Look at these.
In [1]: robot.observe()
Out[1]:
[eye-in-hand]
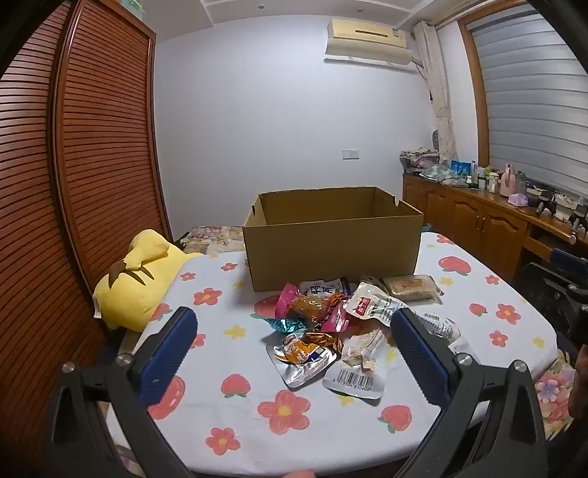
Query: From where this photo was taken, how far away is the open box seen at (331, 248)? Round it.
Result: From where the picture was taken, the open box seen at (331, 248) is about 36 cm away.
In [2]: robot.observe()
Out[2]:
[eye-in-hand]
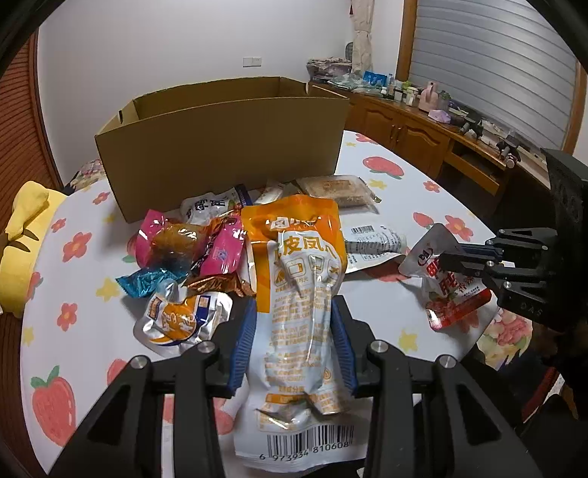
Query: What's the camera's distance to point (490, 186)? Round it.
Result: The distance between the camera and point (490, 186) comes out to 84 cm.
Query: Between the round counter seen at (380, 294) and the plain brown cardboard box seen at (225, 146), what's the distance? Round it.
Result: A string stretched from the round counter seen at (380, 294) to the plain brown cardboard box seen at (225, 146) would measure 22 cm.
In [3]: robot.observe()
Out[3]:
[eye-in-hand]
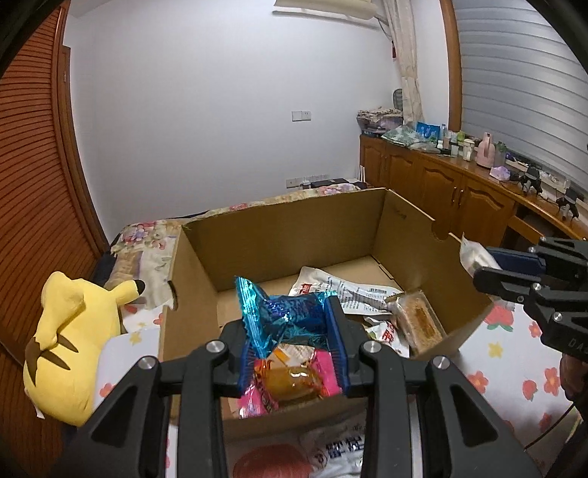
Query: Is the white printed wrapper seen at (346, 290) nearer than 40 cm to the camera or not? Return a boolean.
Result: True
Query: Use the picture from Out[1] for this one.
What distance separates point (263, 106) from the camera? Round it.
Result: Along the camera's viewing axis, point (263, 106) is 187 cm out.
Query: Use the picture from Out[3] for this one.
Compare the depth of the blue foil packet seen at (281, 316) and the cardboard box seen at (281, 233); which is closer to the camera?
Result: Between the blue foil packet seen at (281, 316) and the cardboard box seen at (281, 233), the one that comes first in depth is the blue foil packet.
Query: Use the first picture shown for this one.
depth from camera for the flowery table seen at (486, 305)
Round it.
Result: The flowery table seen at (486, 305) sits 28 cm from the camera.
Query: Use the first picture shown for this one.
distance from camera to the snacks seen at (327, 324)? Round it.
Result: Looking through the camera, the snacks seen at (327, 324) are about 28 cm away.
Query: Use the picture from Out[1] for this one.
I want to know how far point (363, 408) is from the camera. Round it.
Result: Measured from the camera, point (363, 408) is 19 cm away.
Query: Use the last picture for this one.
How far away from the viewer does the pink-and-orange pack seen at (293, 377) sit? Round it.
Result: Along the camera's viewing axis, the pink-and-orange pack seen at (293, 377) is 19 cm out.
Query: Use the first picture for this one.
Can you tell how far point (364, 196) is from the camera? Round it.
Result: Seen from the camera, point (364, 196) lies at a depth of 57 cm.
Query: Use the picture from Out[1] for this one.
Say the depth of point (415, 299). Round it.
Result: The depth at point (415, 299) is 33 cm.
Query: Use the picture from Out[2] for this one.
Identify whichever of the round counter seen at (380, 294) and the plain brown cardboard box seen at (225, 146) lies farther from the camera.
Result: Between the round counter seen at (380, 294) and the plain brown cardboard box seen at (225, 146), the more distant from the lens is the plain brown cardboard box.
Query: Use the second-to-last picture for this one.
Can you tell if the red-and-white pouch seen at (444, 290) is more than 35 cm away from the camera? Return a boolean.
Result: False
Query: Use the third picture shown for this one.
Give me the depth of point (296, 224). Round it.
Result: Point (296, 224) is at a depth of 32 cm.
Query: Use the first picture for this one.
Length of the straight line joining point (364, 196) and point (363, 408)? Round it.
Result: Point (363, 408) lies at a distance from point (364, 196) of about 49 cm.
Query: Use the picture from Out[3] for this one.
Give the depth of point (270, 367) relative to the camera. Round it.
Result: The camera is separated from point (270, 367) by 23 cm.
